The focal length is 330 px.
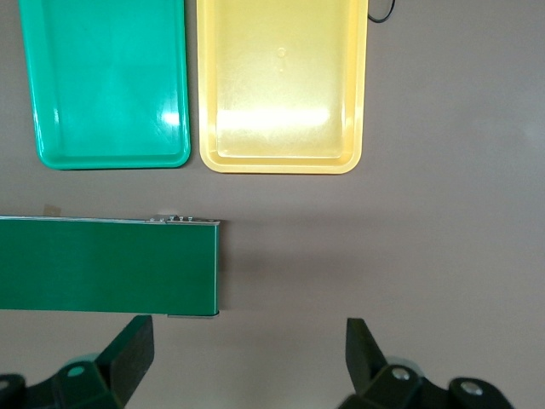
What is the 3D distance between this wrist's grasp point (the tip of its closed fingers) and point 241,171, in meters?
0.401

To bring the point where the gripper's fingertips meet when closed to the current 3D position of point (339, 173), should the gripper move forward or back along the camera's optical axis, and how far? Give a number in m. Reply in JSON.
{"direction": "forward", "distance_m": 0.384}

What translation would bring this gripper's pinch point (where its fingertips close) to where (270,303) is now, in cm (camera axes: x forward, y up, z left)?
(43.8, -11.9, -0.3)

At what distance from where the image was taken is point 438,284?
59.9 cm

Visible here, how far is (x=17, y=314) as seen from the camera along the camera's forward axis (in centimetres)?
59.8

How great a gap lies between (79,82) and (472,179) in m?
0.691

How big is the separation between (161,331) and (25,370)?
0.875ft

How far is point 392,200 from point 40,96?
61.5cm

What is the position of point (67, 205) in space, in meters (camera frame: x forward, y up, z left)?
(0.575, 0.000, 0.364)

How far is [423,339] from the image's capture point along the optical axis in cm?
61.4

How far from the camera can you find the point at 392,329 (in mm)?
610

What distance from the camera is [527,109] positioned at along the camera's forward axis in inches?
21.89

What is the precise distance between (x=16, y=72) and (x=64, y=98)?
0.277 ft

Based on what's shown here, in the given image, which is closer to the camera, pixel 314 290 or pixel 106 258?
pixel 106 258

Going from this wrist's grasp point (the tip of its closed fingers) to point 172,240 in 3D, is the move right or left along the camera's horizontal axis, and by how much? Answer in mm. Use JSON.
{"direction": "left", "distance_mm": 149}

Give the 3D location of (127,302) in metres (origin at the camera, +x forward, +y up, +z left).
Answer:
(0.527, -0.156, 0.237)

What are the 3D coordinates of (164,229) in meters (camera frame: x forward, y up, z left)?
(0.513, -0.037, 0.171)

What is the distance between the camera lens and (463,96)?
0.553 meters

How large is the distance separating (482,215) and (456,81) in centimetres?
23.7

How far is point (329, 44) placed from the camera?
0.539 metres

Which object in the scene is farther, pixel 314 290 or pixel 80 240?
pixel 314 290

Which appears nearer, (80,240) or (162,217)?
(80,240)

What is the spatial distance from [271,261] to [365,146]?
259 millimetres

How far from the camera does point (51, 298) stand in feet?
1.721

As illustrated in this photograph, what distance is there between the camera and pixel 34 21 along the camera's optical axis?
522 millimetres
